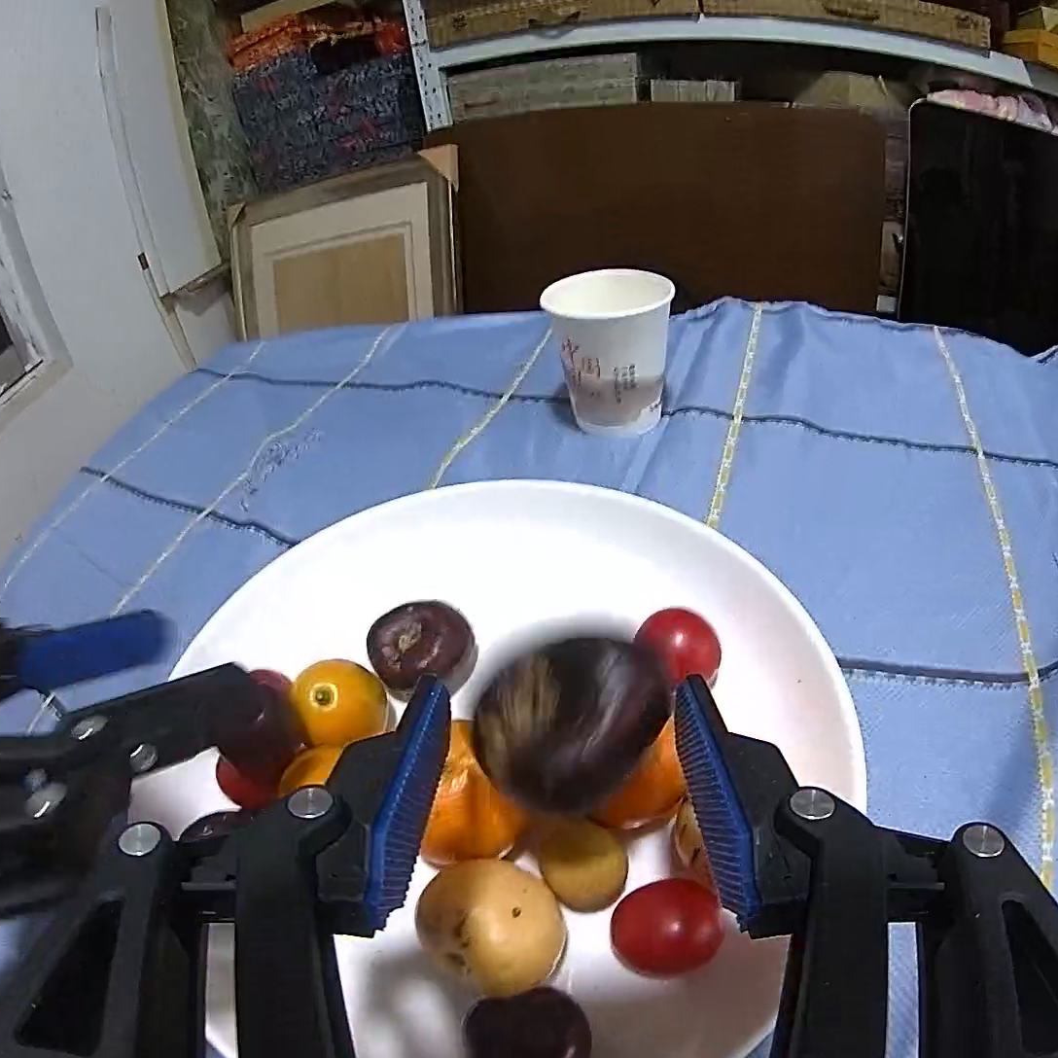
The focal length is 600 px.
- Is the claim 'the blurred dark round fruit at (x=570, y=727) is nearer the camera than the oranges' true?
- Yes
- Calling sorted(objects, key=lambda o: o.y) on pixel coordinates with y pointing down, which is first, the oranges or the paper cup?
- The paper cup
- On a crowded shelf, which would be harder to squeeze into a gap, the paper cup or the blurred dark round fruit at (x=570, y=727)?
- The paper cup
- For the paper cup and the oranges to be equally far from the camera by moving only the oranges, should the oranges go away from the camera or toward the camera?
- Away from the camera
